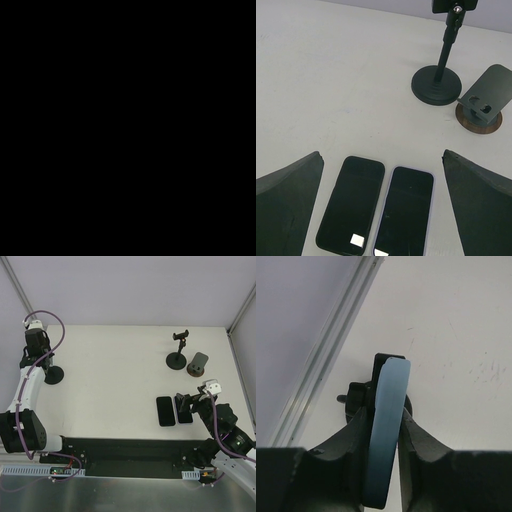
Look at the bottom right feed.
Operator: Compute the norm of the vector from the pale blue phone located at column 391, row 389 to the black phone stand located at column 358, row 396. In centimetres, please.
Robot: approx. 16.7 cm
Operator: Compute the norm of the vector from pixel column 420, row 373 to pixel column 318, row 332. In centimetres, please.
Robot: approx. 23.1 cm
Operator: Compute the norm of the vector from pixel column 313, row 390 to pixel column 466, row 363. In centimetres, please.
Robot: approx. 28.9 cm
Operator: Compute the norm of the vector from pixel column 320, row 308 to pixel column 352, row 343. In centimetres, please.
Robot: approx. 10.2 cm
